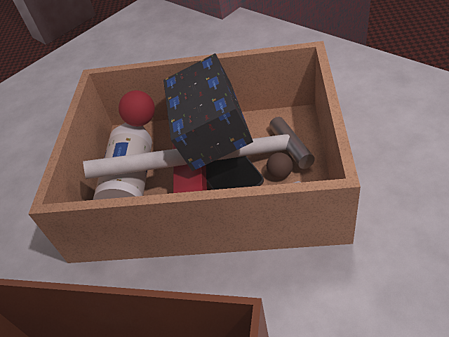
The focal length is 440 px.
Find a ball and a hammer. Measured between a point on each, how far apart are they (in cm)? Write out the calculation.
Ball: pixel (279, 166), depth ~ 64.5 cm
Hammer: pixel (175, 159), depth ~ 62.9 cm
Gap across the image ~ 15.1 cm
Depth gap = 64.5 - 62.9 = 1.6 cm
Distance = sqrt(gap across the image**2 + depth gap**2) = sqrt(15.1**2 + 1.6**2) = 15.2 cm
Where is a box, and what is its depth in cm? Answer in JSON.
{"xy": [204, 113], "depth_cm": 58.2}
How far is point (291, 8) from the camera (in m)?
1.21
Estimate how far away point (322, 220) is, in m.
0.55
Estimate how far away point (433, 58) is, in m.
1.88
